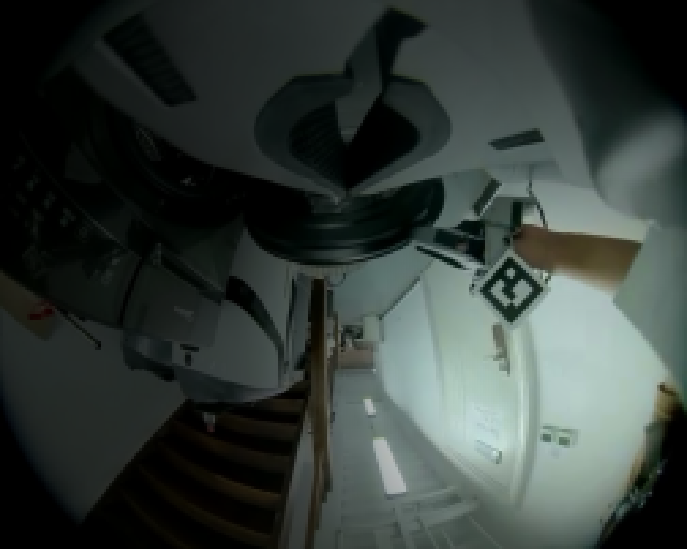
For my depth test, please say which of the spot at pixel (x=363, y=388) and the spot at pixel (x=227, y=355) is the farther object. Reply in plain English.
The spot at pixel (x=363, y=388) lies farther out.
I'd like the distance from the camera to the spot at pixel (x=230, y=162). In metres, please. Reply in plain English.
Roughly 0.06 m from the viewpoint.
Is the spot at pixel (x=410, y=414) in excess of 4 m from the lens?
no
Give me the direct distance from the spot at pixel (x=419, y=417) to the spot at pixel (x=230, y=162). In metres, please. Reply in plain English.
2.98 m or so.
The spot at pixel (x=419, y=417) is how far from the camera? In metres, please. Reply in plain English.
Around 1.82 m.
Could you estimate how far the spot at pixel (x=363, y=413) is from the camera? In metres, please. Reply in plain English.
It's about 3.28 m away.
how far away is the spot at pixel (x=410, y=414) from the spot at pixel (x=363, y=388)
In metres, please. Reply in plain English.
I get 2.32 m.
